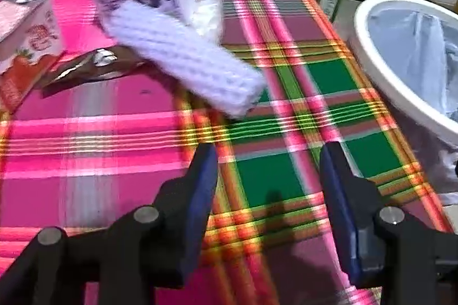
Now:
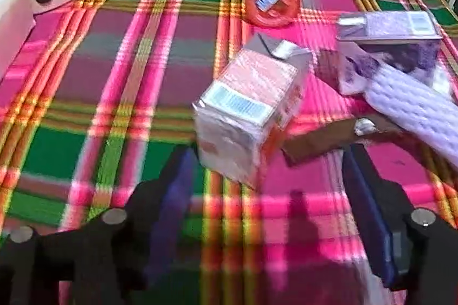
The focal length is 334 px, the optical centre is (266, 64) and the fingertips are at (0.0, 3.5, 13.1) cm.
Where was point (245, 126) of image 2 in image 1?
out of view
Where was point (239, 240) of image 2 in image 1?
out of view
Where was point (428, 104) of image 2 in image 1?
[159, 30]
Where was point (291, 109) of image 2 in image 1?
[41, 47]
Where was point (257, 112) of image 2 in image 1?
out of view
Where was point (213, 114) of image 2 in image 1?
out of view
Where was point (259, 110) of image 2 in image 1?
out of view
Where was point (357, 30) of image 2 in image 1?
out of view
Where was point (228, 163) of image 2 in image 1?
out of view
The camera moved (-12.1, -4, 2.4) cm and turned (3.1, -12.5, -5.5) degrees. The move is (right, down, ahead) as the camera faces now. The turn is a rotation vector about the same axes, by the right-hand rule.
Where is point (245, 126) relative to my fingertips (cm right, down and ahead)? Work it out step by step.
Match in image 1: out of view, so can't triangulate
Estimated depth ~ 14.5 cm
Right of the camera = (x - centre x) * depth / focal length = (245 - 266) * 14.5 / 334 = -0.9 cm
Down from the camera = (y - centre y) * depth / focal length = (126 - 64) * 14.5 / 334 = 2.7 cm
Offset = (right, down, depth) - fingertips = (-0.9, 2.7, 14.5) - (0.0, 3.5, 13.1) = (-0.9, -0.8, 1.4) cm
Would closing now pinch that exact spot? no
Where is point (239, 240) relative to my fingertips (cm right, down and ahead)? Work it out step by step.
Match in image 1: out of view, so can't triangulate
Estimated depth ~ 15.0 cm
Right of the camera ~ -1.3 cm
Down from the camera ~ 8.7 cm
Offset = (right, down, depth) - fingertips = (-1.3, 8.7, 15.0) - (0.0, 3.5, 13.1) = (-1.3, 5.2, 1.9) cm
Would closing now pinch that exact spot? no
